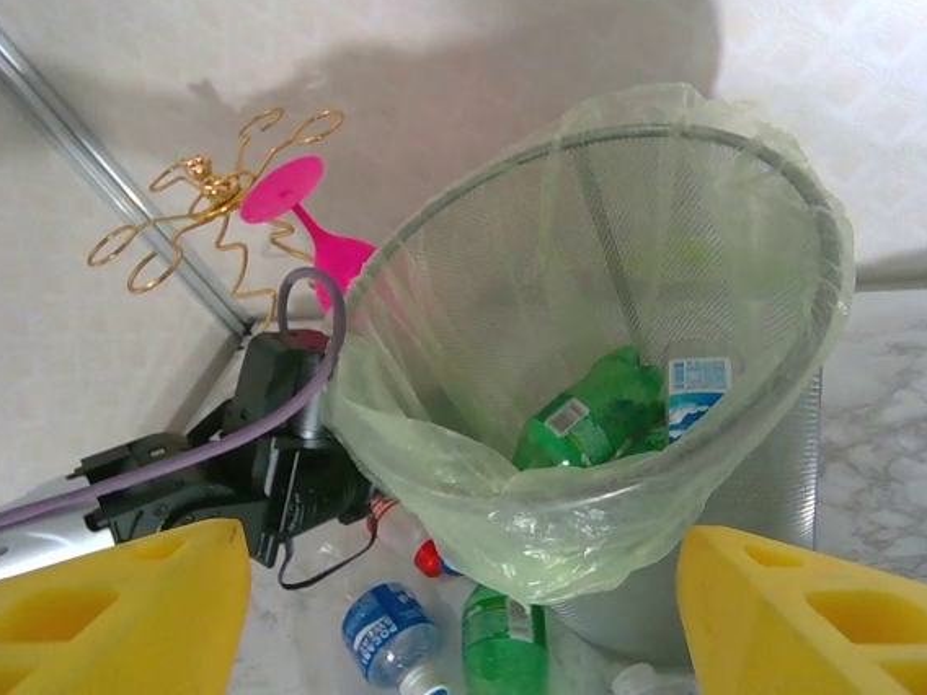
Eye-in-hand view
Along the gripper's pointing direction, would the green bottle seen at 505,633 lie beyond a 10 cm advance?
yes
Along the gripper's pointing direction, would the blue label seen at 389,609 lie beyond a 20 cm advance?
yes
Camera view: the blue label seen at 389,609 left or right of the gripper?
left
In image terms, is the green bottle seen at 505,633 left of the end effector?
no
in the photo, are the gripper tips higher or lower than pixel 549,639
higher
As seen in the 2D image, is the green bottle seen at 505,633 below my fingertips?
yes
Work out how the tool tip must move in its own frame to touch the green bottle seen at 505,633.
right 2.8 cm, down 31.5 cm, forward 23.7 cm
